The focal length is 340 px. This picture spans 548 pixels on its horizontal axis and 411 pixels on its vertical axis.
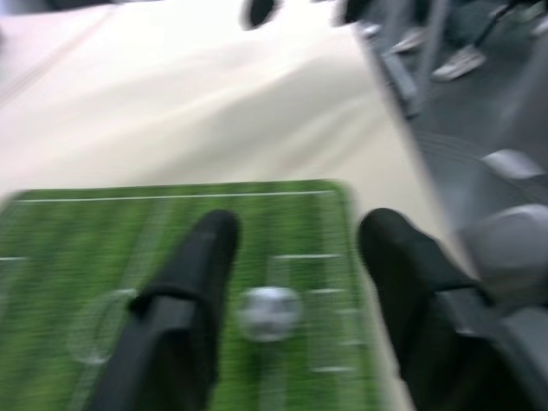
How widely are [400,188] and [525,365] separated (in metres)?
0.159

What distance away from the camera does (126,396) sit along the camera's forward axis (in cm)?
5.4

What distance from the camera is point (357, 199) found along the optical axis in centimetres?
20.8

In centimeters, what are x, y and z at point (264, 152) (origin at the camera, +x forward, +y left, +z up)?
(26.4, 0.7, 4.1)

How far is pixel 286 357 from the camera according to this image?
0.141 m

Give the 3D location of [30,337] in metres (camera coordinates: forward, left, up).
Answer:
(0.168, 0.121, -0.066)

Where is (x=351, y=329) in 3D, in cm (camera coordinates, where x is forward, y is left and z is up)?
(14.6, -3.4, -5.3)

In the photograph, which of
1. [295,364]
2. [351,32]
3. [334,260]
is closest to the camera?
[295,364]

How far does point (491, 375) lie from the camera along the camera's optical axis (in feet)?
0.210

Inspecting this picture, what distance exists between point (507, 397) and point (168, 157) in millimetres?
267

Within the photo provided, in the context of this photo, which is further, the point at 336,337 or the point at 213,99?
the point at 213,99

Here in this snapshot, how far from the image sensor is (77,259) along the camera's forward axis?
20.5 centimetres

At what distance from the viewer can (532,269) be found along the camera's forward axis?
1.042 ft

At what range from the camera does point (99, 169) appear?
11.25 inches

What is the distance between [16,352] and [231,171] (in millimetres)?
161

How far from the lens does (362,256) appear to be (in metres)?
0.114

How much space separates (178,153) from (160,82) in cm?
16.4

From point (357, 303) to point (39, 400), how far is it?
144 mm

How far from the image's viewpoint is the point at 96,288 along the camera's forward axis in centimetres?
18.6

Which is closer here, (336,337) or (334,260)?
(336,337)

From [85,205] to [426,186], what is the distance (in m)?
0.234

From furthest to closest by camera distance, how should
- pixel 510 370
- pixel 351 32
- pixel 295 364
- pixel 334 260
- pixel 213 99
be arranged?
pixel 351 32 > pixel 213 99 > pixel 334 260 > pixel 295 364 > pixel 510 370

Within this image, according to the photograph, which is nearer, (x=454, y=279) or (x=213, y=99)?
(x=454, y=279)
